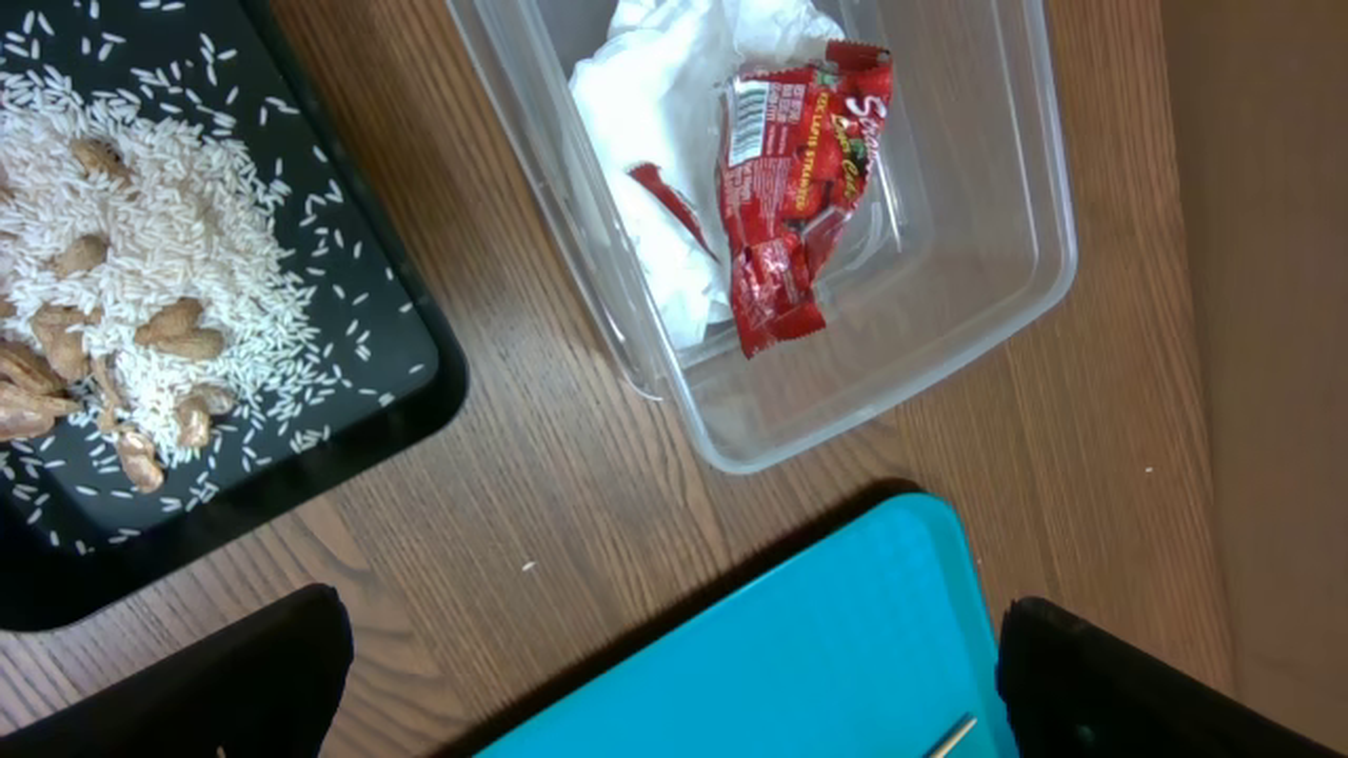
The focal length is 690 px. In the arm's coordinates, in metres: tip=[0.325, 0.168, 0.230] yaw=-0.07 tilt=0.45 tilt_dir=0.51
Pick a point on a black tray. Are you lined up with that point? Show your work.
Black tray: pixel (123, 540)
Spot straight below the gripper: (481, 350)
Offset right in the picture ≈ -0.144 m
Offset up in the picture ≈ -0.071 m
Picture right, in the arm's axes = (cos(yaw), sin(yaw)) = (cos(-0.07), sin(-0.07)) = (0.998, -0.070)
Picture up, in the arm's axes = (-sin(yaw), cos(yaw)) = (0.070, 0.998)
Move = offset right × picture right + offset up × picture up = -0.144 × (0.998, -0.070) + (-0.071) × (0.070, 0.998) = (-0.149, -0.061) m
New position = tip + move = (0.325, 0.168) + (-0.149, -0.061) = (0.176, 0.107) m
Distance to move = √((-0.149)² + (-0.061)²) = 0.161 m
Lined up (within 0.02 m)? 0.161 ≥ 0.02, so no
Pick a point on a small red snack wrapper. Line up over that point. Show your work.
Small red snack wrapper: pixel (807, 112)
Spot straight below the gripper: (481, 350)
Offset right in the picture ≈ 0.120 m
Offset up in the picture ≈ 0.100 m
Picture right, in the arm's axes = (cos(yaw), sin(yaw)) = (cos(-0.07), sin(-0.07)) = (0.998, -0.070)
Picture up, in the arm's axes = (-sin(yaw), cos(yaw)) = (0.070, 0.998)
Move = offset right × picture right + offset up × picture up = 0.120 × (0.998, -0.070) + 0.100 × (0.070, 0.998) = (0.127, 0.091) m
New position = tip + move = (0.325, 0.168) + (0.127, 0.091) = (0.452, 0.259) m
Distance to move = √(0.127² + 0.091²) = 0.156 m
Lined up already (within 0.02 m)? 0.156 ≥ 0.02, so no
